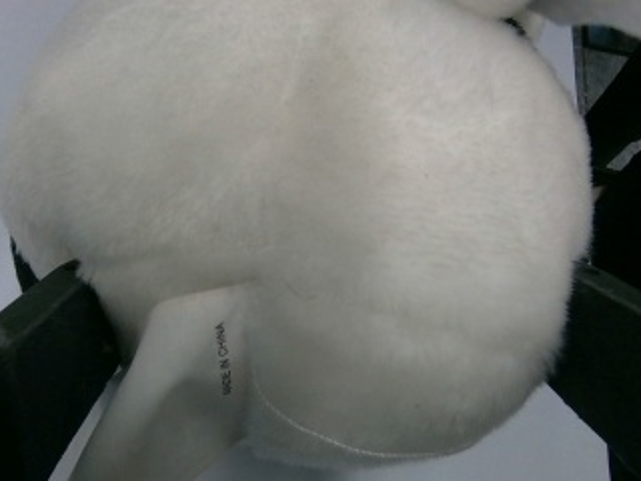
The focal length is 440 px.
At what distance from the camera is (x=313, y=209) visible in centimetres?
6.2

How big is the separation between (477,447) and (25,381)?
0.164m

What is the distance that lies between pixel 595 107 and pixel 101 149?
507mm

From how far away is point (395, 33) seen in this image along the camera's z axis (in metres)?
0.068

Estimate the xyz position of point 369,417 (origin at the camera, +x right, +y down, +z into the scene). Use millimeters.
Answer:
(7, 26, 65)

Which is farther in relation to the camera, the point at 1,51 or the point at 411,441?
the point at 1,51

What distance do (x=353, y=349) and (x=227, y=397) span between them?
0.023m

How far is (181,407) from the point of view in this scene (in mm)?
68

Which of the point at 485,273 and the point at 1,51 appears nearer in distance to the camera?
the point at 485,273

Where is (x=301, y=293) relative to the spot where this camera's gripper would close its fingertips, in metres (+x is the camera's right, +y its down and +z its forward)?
(-0.002, 0.000, -0.051)

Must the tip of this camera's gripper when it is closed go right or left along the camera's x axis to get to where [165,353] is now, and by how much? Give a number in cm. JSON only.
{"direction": "left", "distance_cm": 2.3}

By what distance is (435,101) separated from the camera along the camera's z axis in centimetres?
6.7

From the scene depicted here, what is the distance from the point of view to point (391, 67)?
0.066 meters

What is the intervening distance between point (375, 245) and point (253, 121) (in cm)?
2.6

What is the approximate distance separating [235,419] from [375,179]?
46mm

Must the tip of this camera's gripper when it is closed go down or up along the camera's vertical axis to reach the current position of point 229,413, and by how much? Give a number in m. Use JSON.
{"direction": "down", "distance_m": 0.021}

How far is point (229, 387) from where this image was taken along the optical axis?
2.70 inches

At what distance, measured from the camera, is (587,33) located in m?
1.136

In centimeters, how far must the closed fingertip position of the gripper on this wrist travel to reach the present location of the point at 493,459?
11.7

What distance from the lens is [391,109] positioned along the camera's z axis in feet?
0.213

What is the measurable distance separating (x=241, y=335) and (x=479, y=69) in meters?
0.056

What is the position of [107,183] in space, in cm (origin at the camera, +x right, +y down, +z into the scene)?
(-3.4, -0.9, 6.6)

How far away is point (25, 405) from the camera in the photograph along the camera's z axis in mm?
59

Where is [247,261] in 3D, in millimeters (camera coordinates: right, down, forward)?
(-11, 3, 64)
